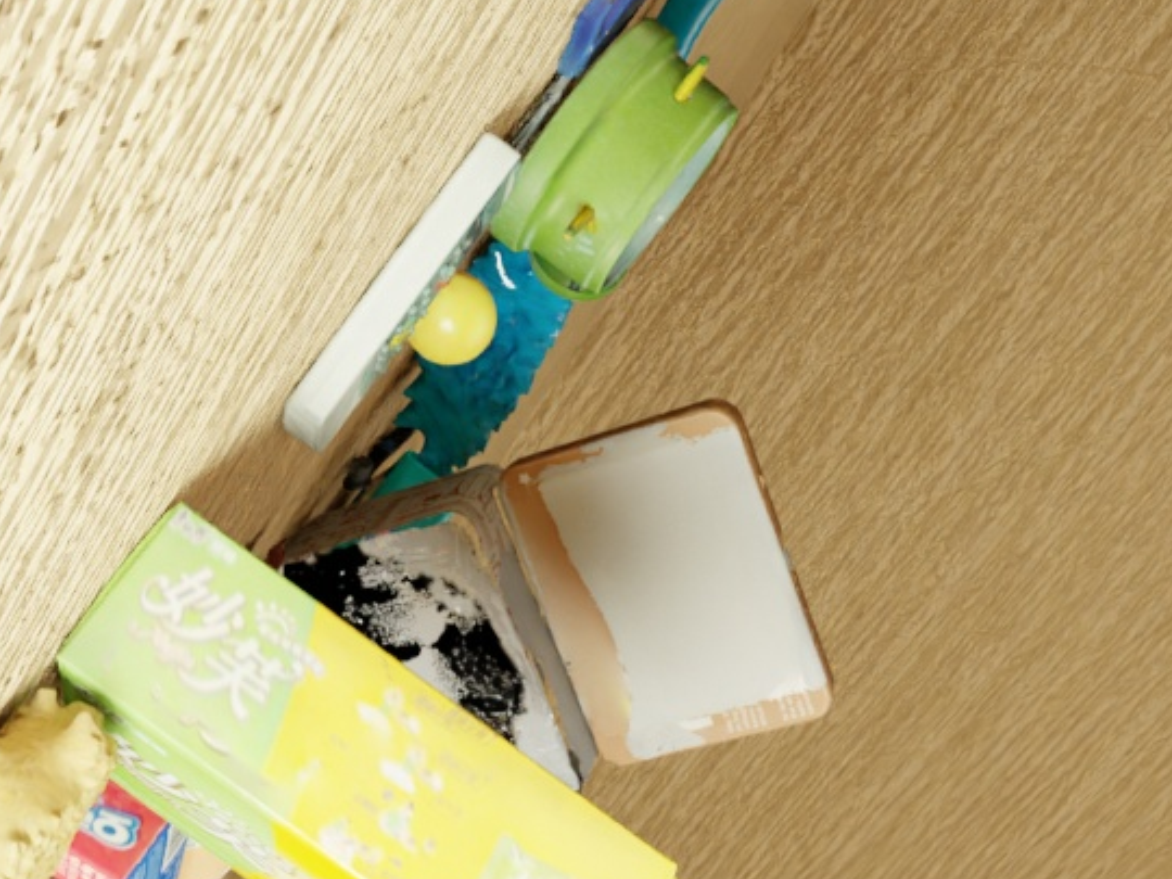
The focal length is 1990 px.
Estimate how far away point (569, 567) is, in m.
0.99
